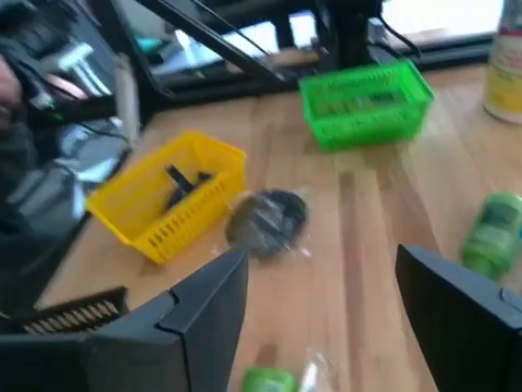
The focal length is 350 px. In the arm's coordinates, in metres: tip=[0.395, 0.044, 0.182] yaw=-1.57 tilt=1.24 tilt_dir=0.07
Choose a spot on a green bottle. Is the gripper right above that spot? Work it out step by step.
Green bottle: at (492, 244)
Where the gripper would land: below the picture
Error right in the picture ≈ 0.122 m
Error up in the picture ≈ 0.123 m
Picture right, in the arm's axes = (cos(yaw), sin(yaw)) = (cos(-1.57), sin(-1.57)) = (0.001, -1.000)
Picture up, in the arm's axes = (-sin(yaw), cos(yaw)) = (1.000, 0.001)
Move = error right × picture right + error up × picture up = 0.122 × (0.001, -1.000) + 0.123 × (1.000, 0.001) = (0.123, -0.122) m
New position = tip + move = (0.395, 0.044) + (0.123, -0.122) = (0.518, -0.078) m
Distance to move = √(0.123² + (-0.122)²) = 0.173 m
Lined up (within 0.02 m)? 0.173 ≥ 0.02, so no
